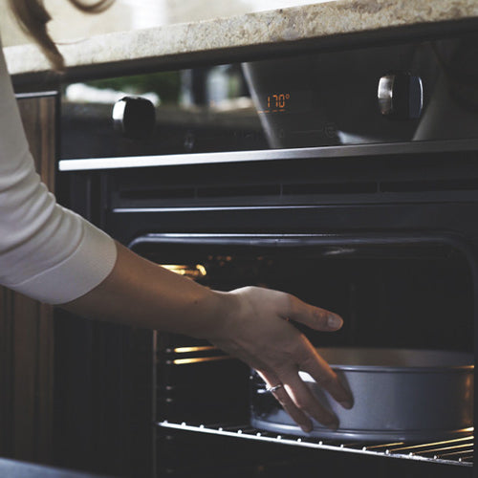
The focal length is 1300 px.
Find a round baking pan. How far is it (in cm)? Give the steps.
Pixel: (384, 396)
Edges: (250, 405), (472, 390)
Span in pixels = sqrt((472 - 250)**2 + (405 - 390)**2) = 223 px
Physical span ~ 26.4 cm
Distance = focal length * physical span / span in pixels = 1300 * 26.4 / 223 = 153.9 cm
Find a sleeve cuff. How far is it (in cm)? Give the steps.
Pixel: (75, 270)
Edges: (34, 298), (114, 242)
Span in pixels = sqrt((114 - 34)**2 + (298 - 242)**2) = 98 px
Physical span ~ 10.1 cm
Distance = focal length * physical span / span in pixels = 1300 * 10.1 / 98 = 134.0 cm
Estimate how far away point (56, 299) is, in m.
1.36
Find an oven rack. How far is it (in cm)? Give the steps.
Pixel: (378, 449)
Edges: (157, 423), (472, 455)
Span in pixels = sqrt((472 - 157)**2 + (455 - 423)**2) = 317 px
Physical span ~ 38.1 cm
Distance = focal length * physical span / span in pixels = 1300 * 38.1 / 317 = 156.2 cm
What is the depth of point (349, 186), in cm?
151.1
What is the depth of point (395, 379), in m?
1.54
